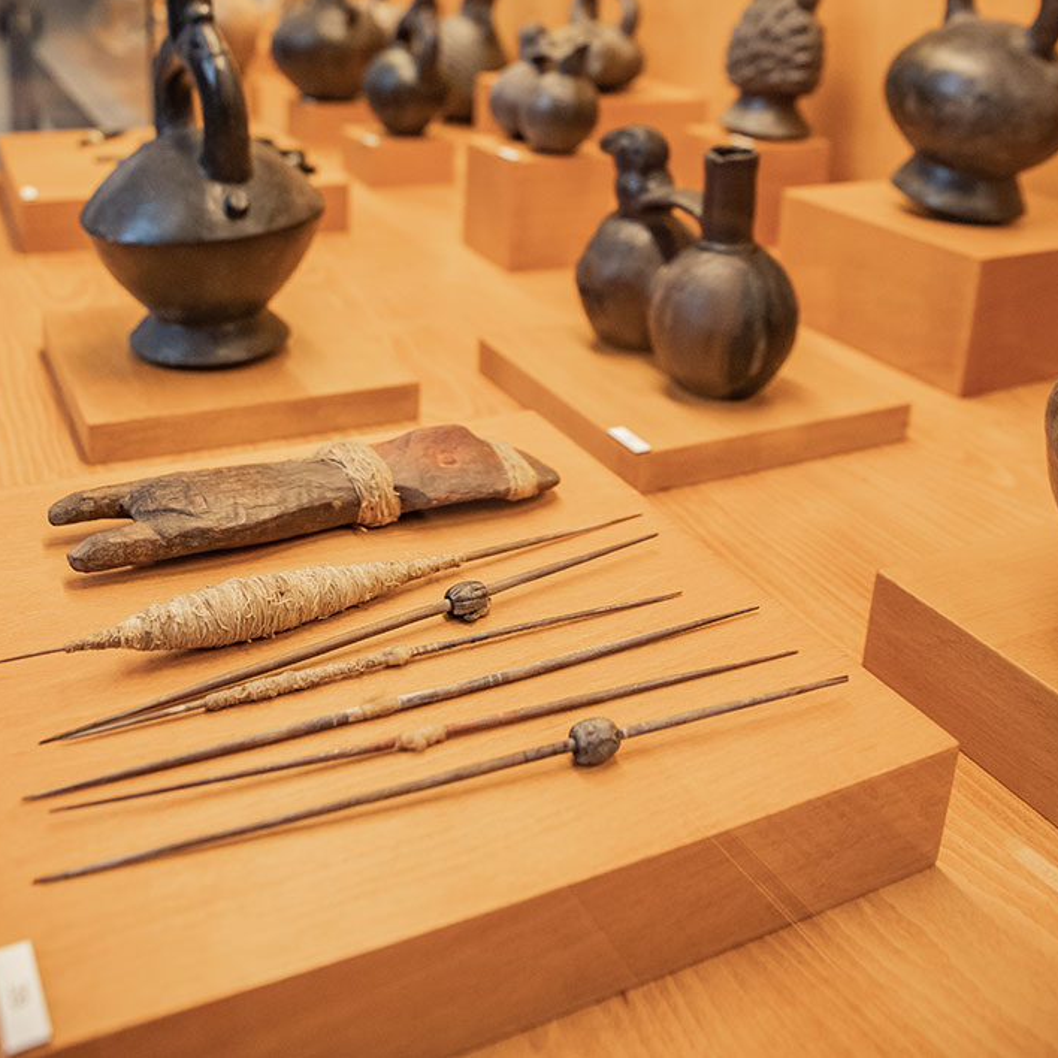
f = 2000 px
the long thin pointed needle at 429,782 overall length ... 28.2 centimeters
the wooden pedestal block at 689,422 or the long thin pointed needle at 429,782 in front ... the long thin pointed needle
est. length of the wooden pedestal block at 689,422 ... 21.7 centimeters
